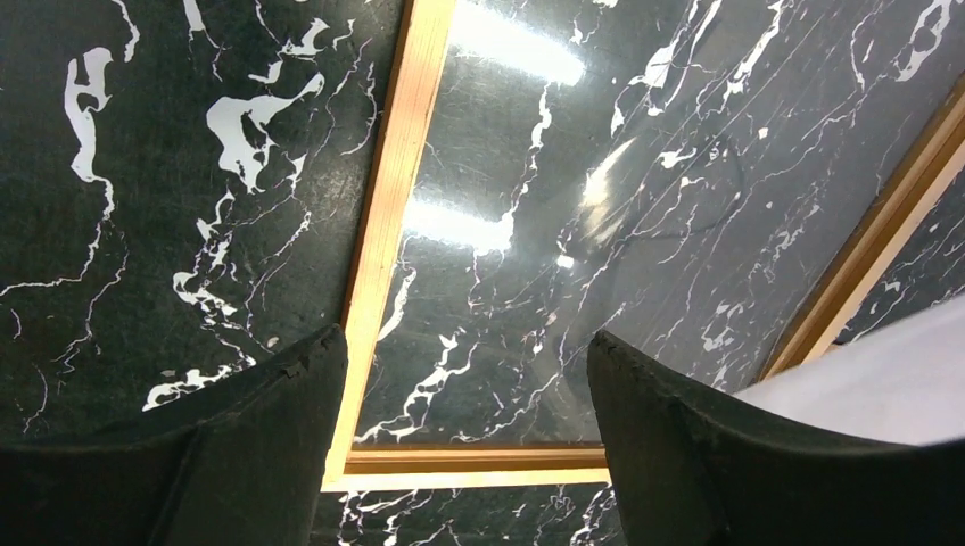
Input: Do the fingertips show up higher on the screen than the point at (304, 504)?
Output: yes
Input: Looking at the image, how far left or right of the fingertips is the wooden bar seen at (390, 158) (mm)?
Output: 32 mm left
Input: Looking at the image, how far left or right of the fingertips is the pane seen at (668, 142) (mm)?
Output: 102 mm right
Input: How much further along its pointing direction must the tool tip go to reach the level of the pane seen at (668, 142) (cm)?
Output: 13.2 cm
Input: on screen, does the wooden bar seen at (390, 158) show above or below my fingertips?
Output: above
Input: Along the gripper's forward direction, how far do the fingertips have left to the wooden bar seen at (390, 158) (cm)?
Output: 8.8 cm
